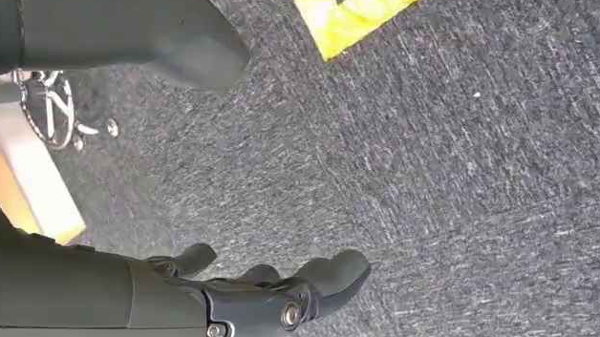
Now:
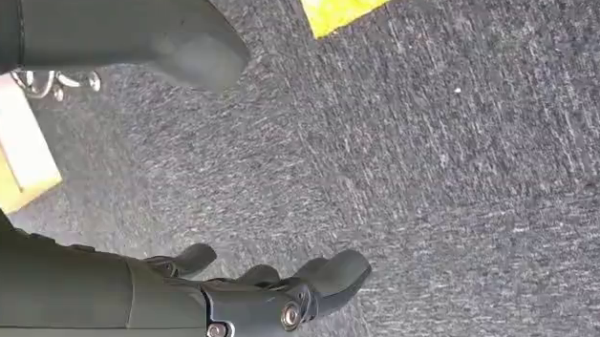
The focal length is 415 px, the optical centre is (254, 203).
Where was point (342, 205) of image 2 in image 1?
[369, 225]
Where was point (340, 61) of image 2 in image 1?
[352, 80]
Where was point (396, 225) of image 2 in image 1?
[428, 241]
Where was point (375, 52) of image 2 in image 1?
[387, 66]
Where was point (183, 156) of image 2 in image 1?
[203, 191]
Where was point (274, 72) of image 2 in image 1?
[287, 98]
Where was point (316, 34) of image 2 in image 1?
[325, 56]
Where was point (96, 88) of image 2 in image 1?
[115, 134]
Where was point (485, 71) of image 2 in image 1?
[504, 72]
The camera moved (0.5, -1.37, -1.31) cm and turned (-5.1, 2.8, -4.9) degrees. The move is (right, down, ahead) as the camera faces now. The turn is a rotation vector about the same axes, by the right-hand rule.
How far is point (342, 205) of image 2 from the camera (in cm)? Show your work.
In image 1: (369, 225)
Lens distortion: small
Without the rotation = (369, 225) rotated by (5.1, -2.8, 4.9) degrees = (347, 197)
Disparity in y = 197 - 205 = -8 px, too small to triangulate
Depth ≈ 70.4 cm
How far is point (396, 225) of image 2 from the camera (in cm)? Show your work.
In image 1: (428, 241)
Lens distortion: small
Without the rotation = (428, 241) rotated by (5.1, -2.8, 4.9) degrees = (402, 217)
Disparity in y = 217 - 225 = -8 px, too small to triangulate
Depth ≈ 65.9 cm
